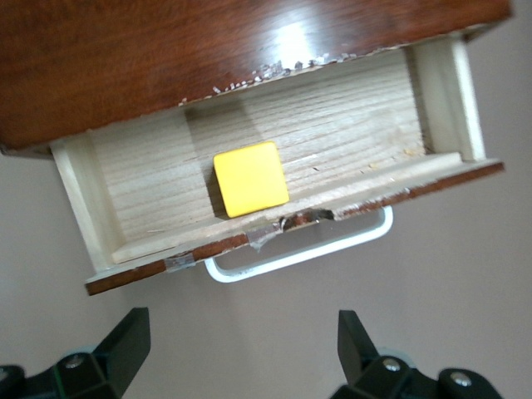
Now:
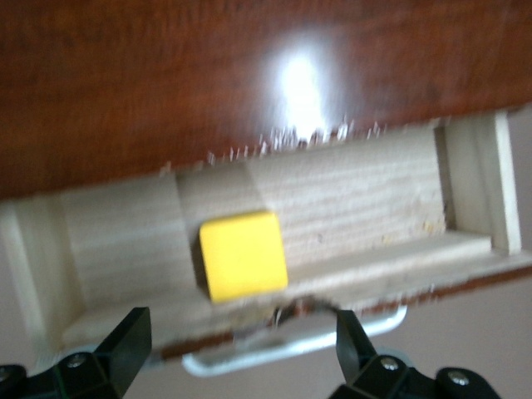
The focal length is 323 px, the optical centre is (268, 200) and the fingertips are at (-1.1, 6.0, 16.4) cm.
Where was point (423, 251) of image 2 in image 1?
[402, 168]
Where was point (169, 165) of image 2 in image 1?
[185, 100]
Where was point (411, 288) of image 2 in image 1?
[388, 192]
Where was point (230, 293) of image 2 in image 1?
[243, 211]
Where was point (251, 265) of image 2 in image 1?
[257, 185]
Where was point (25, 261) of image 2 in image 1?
[79, 193]
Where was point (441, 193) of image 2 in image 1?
[418, 123]
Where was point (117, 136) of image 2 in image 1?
[143, 79]
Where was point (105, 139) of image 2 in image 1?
[134, 82]
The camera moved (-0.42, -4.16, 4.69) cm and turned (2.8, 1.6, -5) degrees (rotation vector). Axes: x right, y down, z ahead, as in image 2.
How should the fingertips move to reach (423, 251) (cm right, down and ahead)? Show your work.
Match in image 1: (402, 168)
Lens distortion: small
With the camera's turn undone = (402, 168) rotated by (-2.8, -1.6, 5) degrees = (393, 195)
Shift in y = 195 - 251 = -56 px
Pixels from centre = 195 - 200 = -5 px
Depth = (focal length * move down - pixels from centre * move ahead) / shift = (323 * (-4.16) - (-5) * 4.69) / (-56) = (-1343.68 - (-23.45)) / (-56) = -1320.23 / (-56) = 23.6 cm
Right of the camera ≈ 11.5 cm
Down from the camera ≈ 3.7 cm
Offset = (right, down, depth) - fingertips = (11.5, 3.7, 23.6) - (-1.1, 6.0, 16.4) = (12.6, -2.3, 7.2) cm
Would the fingertips close on that exact spot? no
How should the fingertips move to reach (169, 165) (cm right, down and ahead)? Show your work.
Match in image 1: (185, 100)
Lens distortion: small
With the camera's turn undone = (185, 100) rotated by (-2.8, -1.6, 5) degrees = (185, 109)
Shift in y = 109 - 165 = -56 px
Pixels from centre = 109 - 200 = -91 px
Depth = (focal length * move down - pixels from centre * move ahead) / shift = (323 * (-4.16) - (-91) * 4.69) / (-56) = (-1343.68 - (-426.79)) / (-56) = -916.89 / (-56) = 16.4 cm
Right of the camera = (x - centre x) * depth / focal length = (169 - 268) * 16.4 / 323 = -5.0 cm
Down from the camera = (y - centre y) * depth / focal length = (165 - 200) * 16.4 / 323 = -1.8 cm
Offset = (right, down, depth) - fingertips = (-5.0, -1.8, 16.4) - (-1.1, 6.0, 16.4) = (-3.9, -7.8, 0.0) cm
Would the fingertips close on that exact spot? no
